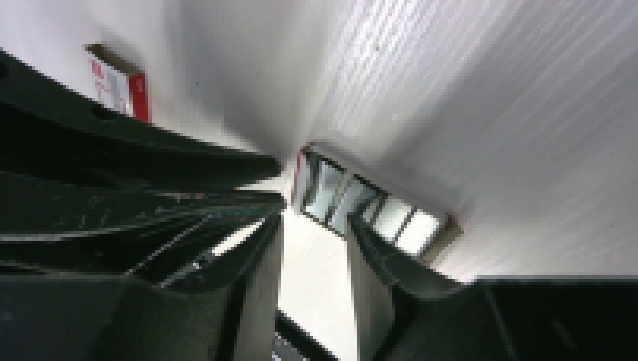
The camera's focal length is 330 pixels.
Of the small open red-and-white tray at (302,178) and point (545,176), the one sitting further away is the small open red-and-white tray at (302,178).
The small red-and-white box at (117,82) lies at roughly 19.3 cm from the camera.
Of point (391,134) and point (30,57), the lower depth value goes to point (391,134).
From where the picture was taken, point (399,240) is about 14.9 cm away.
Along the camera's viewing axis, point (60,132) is 11.9 cm out.
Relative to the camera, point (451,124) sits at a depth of 11.4 cm.
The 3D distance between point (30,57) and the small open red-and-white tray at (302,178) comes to 27.0 cm.
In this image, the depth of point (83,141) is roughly 12.5 cm.
